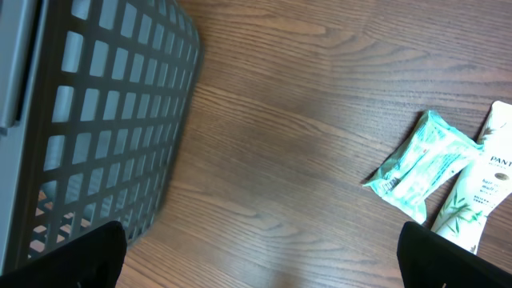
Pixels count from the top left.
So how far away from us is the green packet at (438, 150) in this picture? Roughly 31.0 cm.
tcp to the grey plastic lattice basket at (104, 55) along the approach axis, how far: Roughly 13.5 cm.
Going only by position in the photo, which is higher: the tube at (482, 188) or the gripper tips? The tube at (482, 188).
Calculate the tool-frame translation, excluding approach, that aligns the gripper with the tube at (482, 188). Right by 27.5 cm, then down by 11.3 cm.
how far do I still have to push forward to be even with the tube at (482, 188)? Roughly 18.7 cm.
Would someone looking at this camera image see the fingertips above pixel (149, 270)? Yes.
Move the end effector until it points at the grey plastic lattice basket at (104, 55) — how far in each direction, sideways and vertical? Left by 11.6 cm, then up by 4.7 cm.
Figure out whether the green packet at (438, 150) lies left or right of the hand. Right.
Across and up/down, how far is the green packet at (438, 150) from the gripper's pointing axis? Right by 21.8 cm, then down by 7.0 cm.
